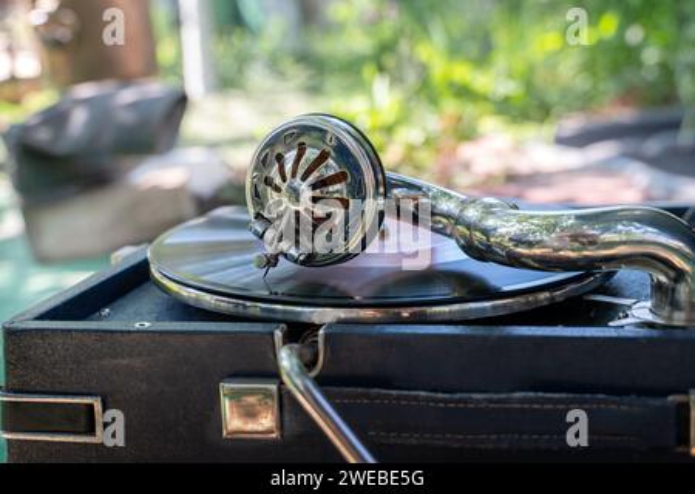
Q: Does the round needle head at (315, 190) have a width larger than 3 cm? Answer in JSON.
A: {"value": true}
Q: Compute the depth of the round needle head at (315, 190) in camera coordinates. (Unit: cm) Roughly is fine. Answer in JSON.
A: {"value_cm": 68}
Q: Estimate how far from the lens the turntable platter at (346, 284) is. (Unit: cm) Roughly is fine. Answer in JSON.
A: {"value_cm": 70}
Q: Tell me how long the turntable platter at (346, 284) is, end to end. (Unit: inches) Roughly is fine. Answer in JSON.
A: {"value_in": 8}
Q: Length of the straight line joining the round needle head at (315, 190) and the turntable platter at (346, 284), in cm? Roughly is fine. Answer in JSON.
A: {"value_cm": 5}
